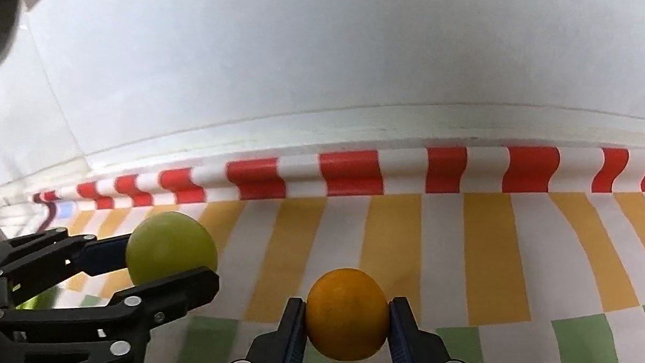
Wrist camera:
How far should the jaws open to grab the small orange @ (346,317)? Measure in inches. ~1.1 in.
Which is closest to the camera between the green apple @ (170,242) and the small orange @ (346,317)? The small orange.
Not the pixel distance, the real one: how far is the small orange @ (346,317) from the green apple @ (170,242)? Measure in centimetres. ~8.9 cm.
